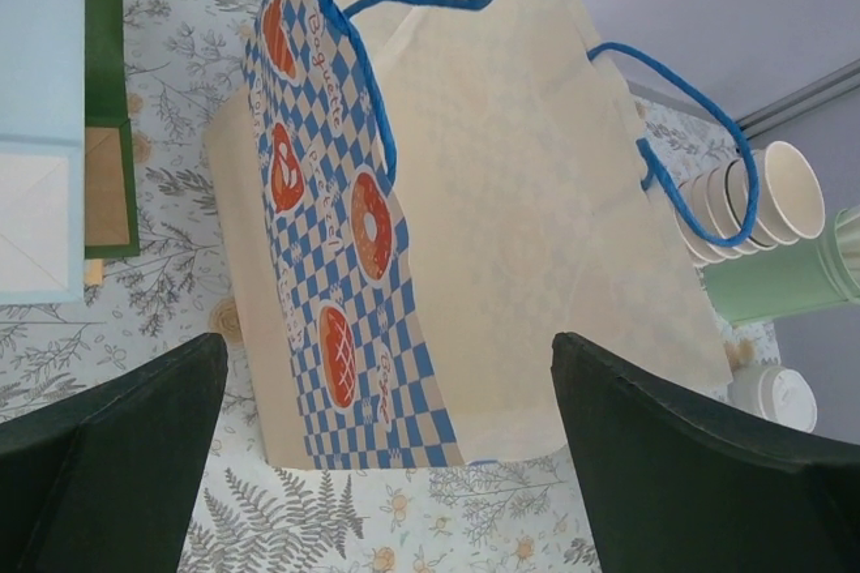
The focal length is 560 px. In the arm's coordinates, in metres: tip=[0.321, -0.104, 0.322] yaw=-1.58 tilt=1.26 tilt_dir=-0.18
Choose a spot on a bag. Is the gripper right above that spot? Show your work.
Bag: at (426, 253)
Where the gripper would land: (201, 417)
Error right in the image ≈ 0.159 m
Error up in the image ≈ 0.136 m
Image right, in the arm's axes = (cos(yaw), sin(yaw)) = (cos(-1.58), sin(-1.58)) = (-0.009, -1.000)
Image up, in the arm's axes = (-sin(yaw), cos(yaw)) = (1.000, -0.009)
Move = error right * image right + error up * image up = 0.159 * (-0.009, -1.000) + 0.136 * (1.000, -0.009) = (0.135, -0.160) m
New position = tip + move = (0.321, -0.104) + (0.135, -0.160) = (0.456, -0.264) m
Length of the move = sqrt(0.135^2 + (-0.160)^2) = 0.209 m
Lined up (within 0.02 m)? 0.209 >= 0.02, so no
